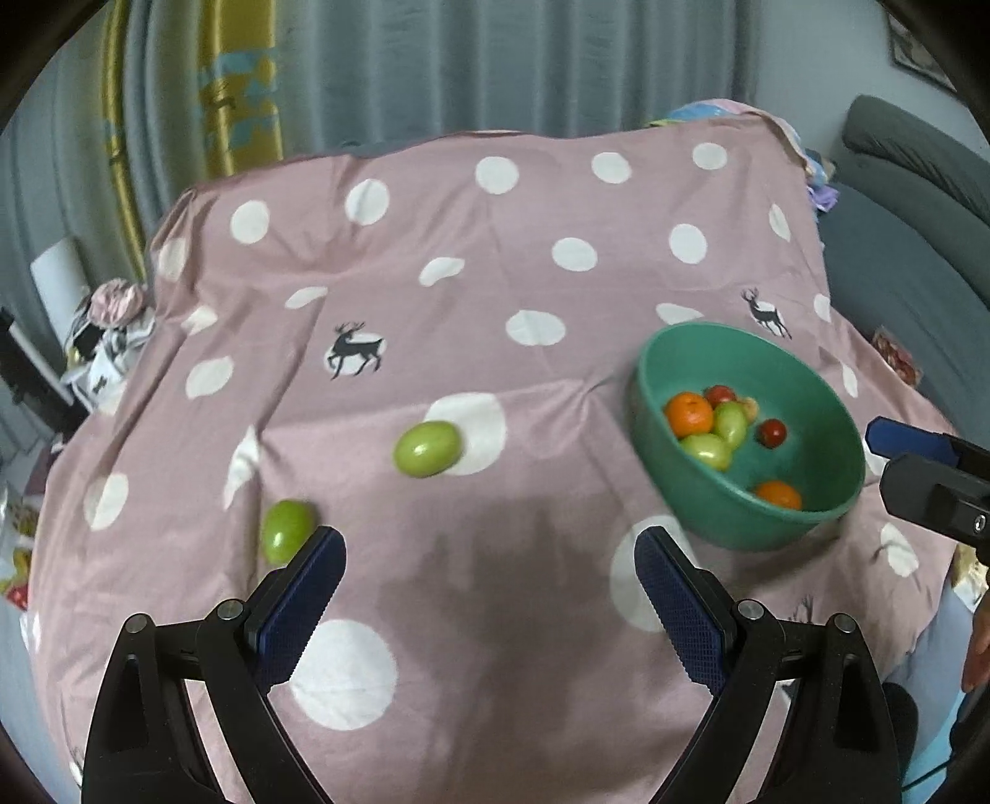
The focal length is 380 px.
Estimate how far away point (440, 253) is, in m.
0.518
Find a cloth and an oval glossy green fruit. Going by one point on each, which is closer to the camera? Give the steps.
Cloth: at (489, 654), depth ≈ 18.9 cm
Oval glossy green fruit: at (427, 448), depth ≈ 26.3 cm
Depths: 18.9 < 26.3
Answer: cloth
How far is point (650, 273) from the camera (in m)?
0.516
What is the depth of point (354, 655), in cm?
18.4
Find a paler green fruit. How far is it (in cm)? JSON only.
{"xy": [710, 448], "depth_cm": 25.5}
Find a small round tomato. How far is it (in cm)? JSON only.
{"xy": [771, 433], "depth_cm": 28.2}
